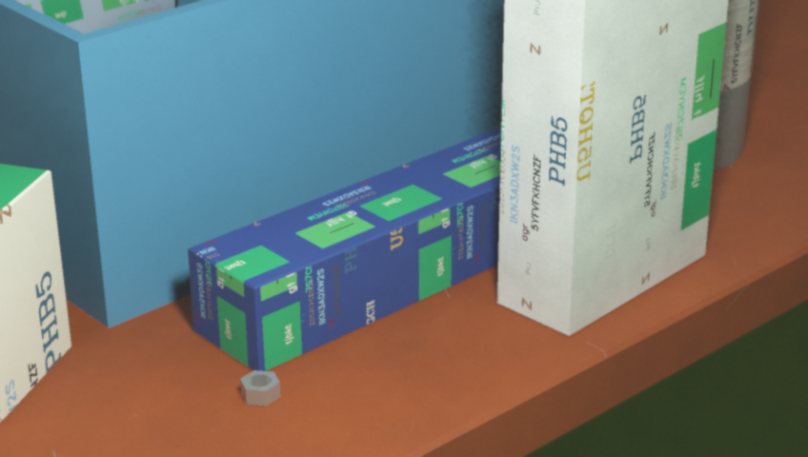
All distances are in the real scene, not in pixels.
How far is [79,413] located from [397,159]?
0.200 m

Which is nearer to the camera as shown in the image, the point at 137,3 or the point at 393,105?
the point at 393,105

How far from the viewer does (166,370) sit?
61.6cm

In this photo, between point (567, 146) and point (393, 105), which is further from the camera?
point (393, 105)

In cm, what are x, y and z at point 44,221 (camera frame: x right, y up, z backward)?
(-13.1, 0.3, -59.6)

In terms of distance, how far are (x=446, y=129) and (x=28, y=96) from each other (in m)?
0.195

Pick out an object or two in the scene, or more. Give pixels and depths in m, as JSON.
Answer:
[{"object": "box", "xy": [349, 255], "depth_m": 0.623}]

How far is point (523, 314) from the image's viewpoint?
64.9cm

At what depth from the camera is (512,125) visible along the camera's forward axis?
61.8cm

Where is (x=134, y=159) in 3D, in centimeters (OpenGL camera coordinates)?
(-10.3, 2.6, -62.4)

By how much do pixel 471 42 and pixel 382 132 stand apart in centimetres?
6.0

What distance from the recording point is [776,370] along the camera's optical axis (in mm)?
1361

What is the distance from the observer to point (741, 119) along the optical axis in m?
0.768

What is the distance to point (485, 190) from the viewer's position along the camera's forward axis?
2.181 feet

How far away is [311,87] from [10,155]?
0.125m

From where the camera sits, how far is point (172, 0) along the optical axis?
2.853 ft

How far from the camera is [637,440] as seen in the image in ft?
4.990

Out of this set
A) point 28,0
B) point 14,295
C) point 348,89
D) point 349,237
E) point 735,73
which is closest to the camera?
point 14,295
